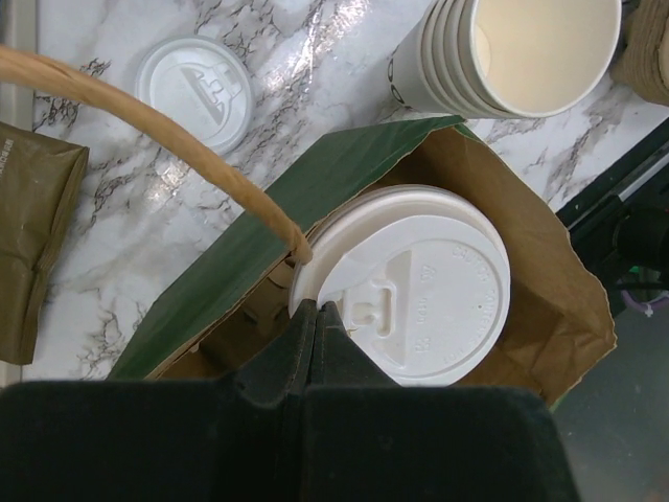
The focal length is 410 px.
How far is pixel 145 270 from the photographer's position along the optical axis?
1.228 ft

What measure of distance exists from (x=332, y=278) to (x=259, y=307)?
263 millimetres

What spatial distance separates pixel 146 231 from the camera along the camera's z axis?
1.201ft

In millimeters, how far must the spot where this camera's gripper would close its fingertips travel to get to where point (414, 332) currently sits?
39

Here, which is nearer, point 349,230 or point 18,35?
point 349,230

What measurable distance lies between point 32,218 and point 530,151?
0.445 metres

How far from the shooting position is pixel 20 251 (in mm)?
299

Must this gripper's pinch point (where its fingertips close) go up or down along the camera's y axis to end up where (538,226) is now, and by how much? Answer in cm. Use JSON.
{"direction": "up", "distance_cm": 2.9}

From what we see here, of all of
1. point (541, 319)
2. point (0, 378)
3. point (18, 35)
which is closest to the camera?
point (541, 319)

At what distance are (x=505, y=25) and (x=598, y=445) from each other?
542 mm

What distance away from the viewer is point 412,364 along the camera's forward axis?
0.163 metres

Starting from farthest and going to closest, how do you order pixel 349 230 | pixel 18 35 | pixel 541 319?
pixel 18 35, pixel 541 319, pixel 349 230

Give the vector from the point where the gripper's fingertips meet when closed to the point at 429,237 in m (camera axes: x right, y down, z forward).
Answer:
(0.038, -0.025, -0.006)

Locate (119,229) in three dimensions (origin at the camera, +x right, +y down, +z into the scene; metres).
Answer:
(-0.193, -0.023, 0.361)

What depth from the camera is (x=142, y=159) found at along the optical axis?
350 mm

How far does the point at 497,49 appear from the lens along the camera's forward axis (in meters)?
0.304

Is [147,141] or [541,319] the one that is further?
[147,141]

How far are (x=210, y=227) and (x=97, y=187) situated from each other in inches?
3.90

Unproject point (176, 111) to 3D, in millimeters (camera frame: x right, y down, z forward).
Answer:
(-131, -117, 330)

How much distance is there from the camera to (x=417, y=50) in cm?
26.7

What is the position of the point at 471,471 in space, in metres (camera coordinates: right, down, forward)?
(0.010, 0.016, 0.029)

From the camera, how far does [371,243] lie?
13.8cm

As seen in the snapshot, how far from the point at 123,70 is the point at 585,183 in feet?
1.518

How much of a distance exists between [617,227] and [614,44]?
0.950 feet

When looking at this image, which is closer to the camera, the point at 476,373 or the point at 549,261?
the point at 549,261

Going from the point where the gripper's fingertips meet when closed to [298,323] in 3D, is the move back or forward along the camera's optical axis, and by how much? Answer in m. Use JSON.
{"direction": "back", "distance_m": 0.035}

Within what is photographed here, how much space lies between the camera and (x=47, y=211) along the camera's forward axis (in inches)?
11.71
